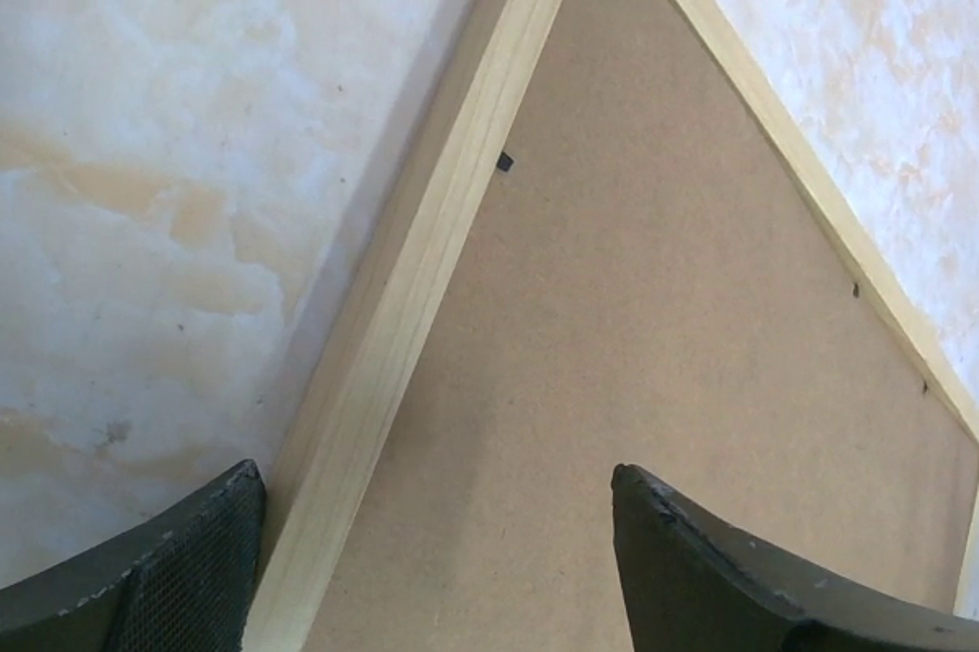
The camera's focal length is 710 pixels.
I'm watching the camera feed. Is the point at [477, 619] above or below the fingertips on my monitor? Below
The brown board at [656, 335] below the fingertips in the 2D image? No
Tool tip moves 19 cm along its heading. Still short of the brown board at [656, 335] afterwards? No
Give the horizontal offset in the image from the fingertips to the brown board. Right 7.1 cm
